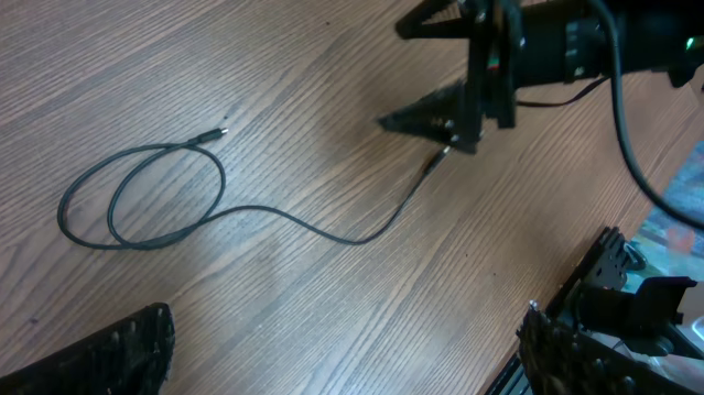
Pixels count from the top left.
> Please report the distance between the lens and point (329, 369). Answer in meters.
Maybe 0.405 meters.
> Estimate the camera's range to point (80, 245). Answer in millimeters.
Close to 328 millimeters.
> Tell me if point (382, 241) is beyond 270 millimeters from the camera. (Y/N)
Y
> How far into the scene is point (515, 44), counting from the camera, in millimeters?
Depth: 240 millimeters.
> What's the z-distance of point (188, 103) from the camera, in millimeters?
Estimated at 373 millimeters.
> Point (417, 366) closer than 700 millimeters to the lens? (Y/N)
Y
